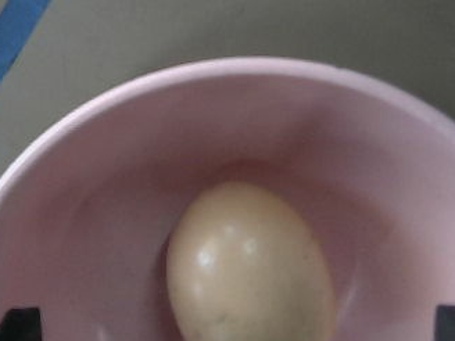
- what correction lines the end effector up with the tan egg? horizontal and vertical
Answer in m.
- 0.005 m right / 0.008 m up
- Distance the end effector must still advance to come level with the tan egg (m)?
- 0.006 m
